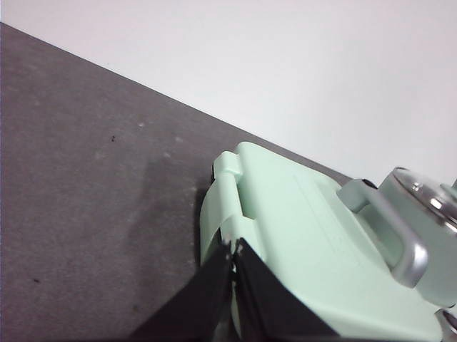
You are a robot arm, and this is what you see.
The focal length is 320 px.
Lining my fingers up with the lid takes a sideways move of 235 mm right.
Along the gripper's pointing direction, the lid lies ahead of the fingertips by 239 mm.
